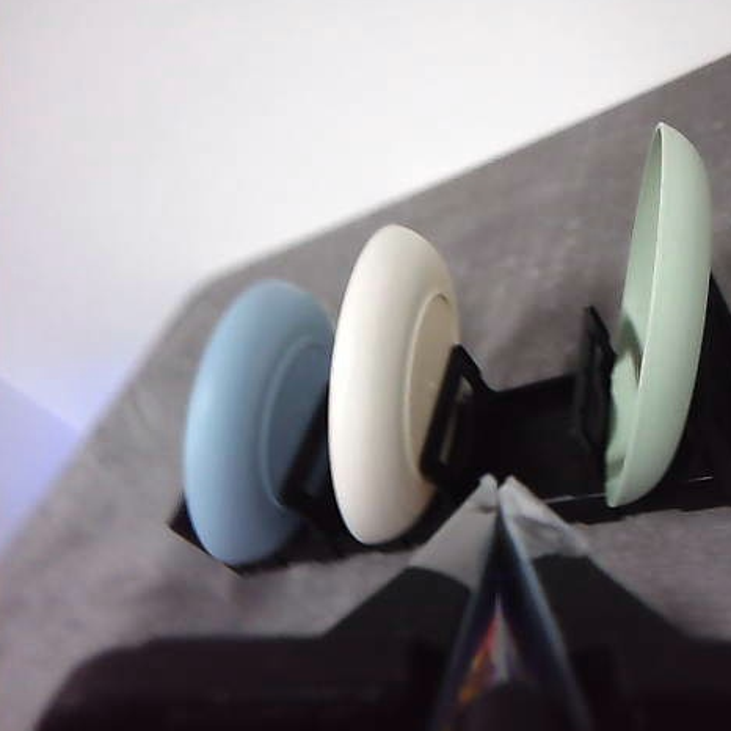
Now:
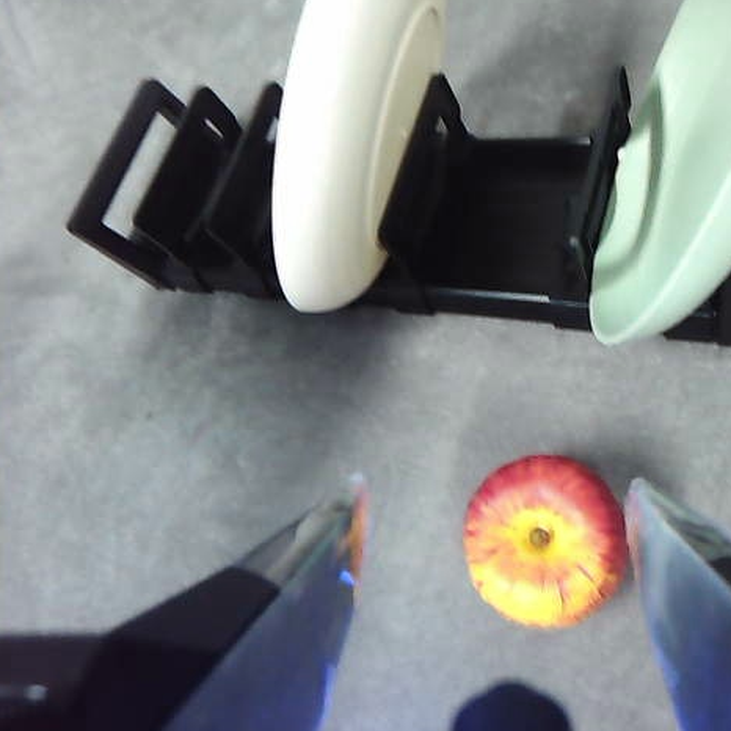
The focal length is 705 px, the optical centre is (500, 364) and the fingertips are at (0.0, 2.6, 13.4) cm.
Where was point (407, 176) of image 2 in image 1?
[440, 420]
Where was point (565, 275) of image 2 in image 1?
[584, 475]
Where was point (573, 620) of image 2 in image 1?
out of view
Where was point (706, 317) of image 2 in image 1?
[705, 481]
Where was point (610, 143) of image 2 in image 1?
[595, 362]
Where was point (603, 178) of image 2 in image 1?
[596, 390]
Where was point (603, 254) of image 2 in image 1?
[612, 451]
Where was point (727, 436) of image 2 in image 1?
out of view
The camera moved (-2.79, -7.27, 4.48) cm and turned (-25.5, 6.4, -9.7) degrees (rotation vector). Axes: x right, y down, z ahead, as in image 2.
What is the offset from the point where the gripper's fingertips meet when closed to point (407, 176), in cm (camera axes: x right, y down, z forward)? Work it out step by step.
Same point in image 1: (440, 420)
Lens distortion: small
Corrected for the turn = (440, 420) rotated by (25.5, -6.4, 9.7) degrees = (370, 74)
Parallax in y = 74 - 176 = -102 px
Pixels from centre = 74 - 364 = -290 px
Depth = (focal length * move down - pixels from centre * move ahead) / parallax = (705 * (-7.27) - (-290) * 4.48) / (-102) = (-5125.35 - (-1299.2)) / (-102) = -3826.15 / (-102) = 37.5 cm
Right of the camera = (x - centre x) * depth / focal length = (407 - 500) * 37.5 / 705 = -4.9 cm
Down from the camera = (y - centre y) * depth / focal length = (176 - 364) * 37.5 / 705 = -10.0 cm
From the fingertips = (right, down, depth) - fingertips = (-4.9, -10.0, 37.5) - (0.0, 2.6, 13.4) = (-4.9, -12.6, 24.1) cm
Between the fingers? no
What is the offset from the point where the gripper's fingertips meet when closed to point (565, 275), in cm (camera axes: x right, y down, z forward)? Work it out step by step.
Same point in image 1: (584, 475)
Lens distortion: small
Corrected for the turn = (584, 475) rotated by (25.5, -6.4, 9.7) degrees = (512, 162)
Parallax in y = 162 - 275 = -113 px
Pixels from centre = 162 - 364 = -202 px
Depth = (focal length * move down - pixels from centre * move ahead) / parallax = (705 * (-7.27) - (-202) * 4.48) / (-113) = (-5125.35 - (-904.96)) / (-113) = -4220.39 / (-113) = 37.3 cm
Right of the camera = (x - centre x) * depth / focal length = (565 - 500) * 37.3 / 705 = 3.4 cm
Down from the camera = (y - centre y) * depth / focal length = (275 - 364) * 37.3 / 705 = -4.7 cm
From the fingertips = (right, down, depth) - fingertips = (3.4, -4.7, 37.3) - (0.0, 2.6, 13.4) = (3.4, -7.3, 23.9) cm
Between the fingers? no
